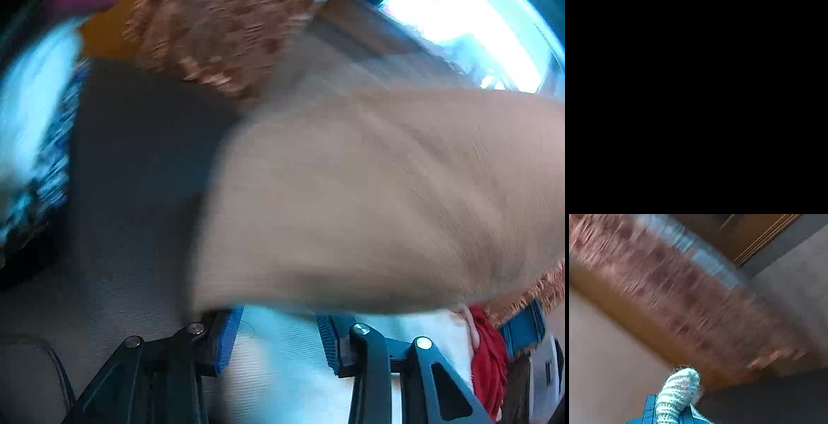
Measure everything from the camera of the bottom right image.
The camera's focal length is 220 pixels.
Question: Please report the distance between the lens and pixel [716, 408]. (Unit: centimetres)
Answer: The depth is 83.6 centimetres.

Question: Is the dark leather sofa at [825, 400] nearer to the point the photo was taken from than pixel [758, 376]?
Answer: yes

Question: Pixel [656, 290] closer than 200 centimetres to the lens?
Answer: yes

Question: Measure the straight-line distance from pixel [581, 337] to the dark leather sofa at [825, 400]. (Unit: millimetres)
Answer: 1665 millimetres

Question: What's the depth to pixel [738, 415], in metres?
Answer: Close to 0.680 metres.

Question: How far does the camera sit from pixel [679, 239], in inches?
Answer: It's 22.7 inches away.

